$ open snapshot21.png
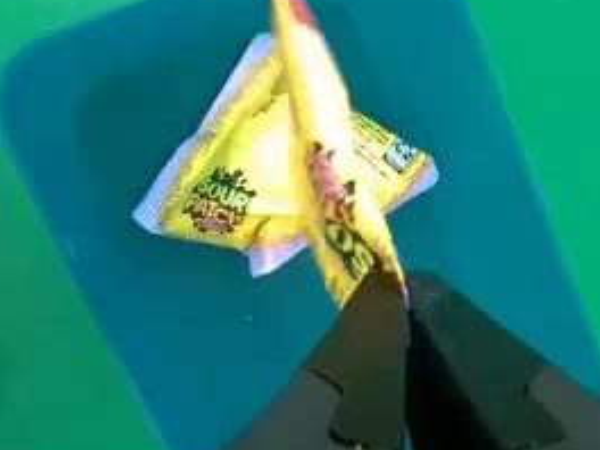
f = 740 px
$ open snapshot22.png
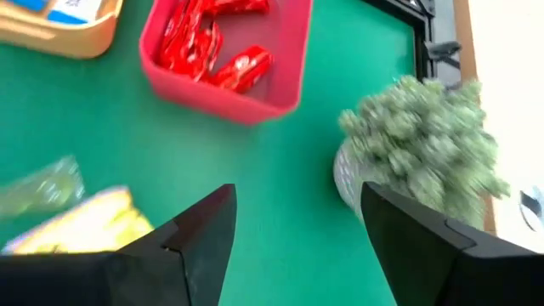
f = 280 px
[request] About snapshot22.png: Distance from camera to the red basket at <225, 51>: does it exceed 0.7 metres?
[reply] No.
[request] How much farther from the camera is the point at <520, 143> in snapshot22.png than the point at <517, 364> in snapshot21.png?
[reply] 0.368 metres.
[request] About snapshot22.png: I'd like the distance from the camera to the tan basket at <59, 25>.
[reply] 0.176 metres.
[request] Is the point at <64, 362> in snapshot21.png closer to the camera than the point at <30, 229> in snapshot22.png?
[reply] No.
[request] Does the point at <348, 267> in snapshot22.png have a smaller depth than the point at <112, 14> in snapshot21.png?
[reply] No.
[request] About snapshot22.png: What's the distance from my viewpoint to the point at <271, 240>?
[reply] 0.264 metres.
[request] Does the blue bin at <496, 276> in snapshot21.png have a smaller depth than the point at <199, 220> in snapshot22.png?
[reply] No.
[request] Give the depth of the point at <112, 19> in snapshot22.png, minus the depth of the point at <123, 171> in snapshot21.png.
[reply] -0.049 metres.
